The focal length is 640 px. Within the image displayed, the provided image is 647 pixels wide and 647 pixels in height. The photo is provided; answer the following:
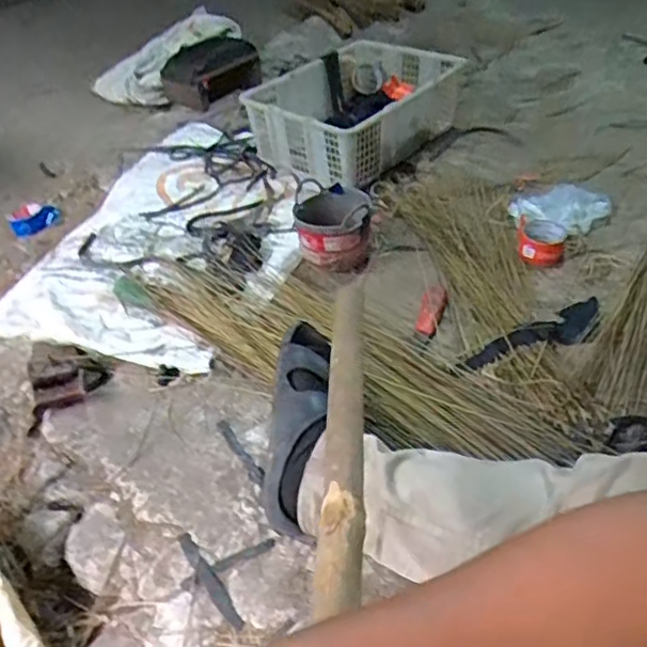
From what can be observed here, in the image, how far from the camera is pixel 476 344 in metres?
1.013

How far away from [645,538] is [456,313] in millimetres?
781

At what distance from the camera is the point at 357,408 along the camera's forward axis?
1.881ft

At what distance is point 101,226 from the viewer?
4.331ft

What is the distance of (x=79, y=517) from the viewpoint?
835mm

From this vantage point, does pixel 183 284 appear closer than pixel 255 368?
No

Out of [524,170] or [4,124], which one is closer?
[524,170]

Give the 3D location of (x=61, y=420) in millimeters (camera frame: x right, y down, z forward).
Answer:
(-388, 143, 948)

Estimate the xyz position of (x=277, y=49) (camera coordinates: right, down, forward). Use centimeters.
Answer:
(-13.1, -77.1, 180.5)

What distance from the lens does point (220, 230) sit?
4.121ft

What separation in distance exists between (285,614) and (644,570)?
0.516 meters

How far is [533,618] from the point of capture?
0.926ft

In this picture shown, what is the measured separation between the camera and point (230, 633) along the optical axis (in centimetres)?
71.0

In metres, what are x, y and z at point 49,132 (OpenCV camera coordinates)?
(-0.711, -0.495, 1.666)

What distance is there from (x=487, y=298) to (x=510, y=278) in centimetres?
6.6

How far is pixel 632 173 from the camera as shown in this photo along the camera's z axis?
1.424m

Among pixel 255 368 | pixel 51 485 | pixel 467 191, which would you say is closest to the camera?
pixel 51 485

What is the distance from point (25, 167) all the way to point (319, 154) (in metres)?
0.800

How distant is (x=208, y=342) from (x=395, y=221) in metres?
0.455

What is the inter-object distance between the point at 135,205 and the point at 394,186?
0.542 meters

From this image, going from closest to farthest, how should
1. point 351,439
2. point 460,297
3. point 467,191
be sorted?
1. point 351,439
2. point 460,297
3. point 467,191

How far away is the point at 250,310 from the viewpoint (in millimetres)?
1085

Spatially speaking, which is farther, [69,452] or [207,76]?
[207,76]
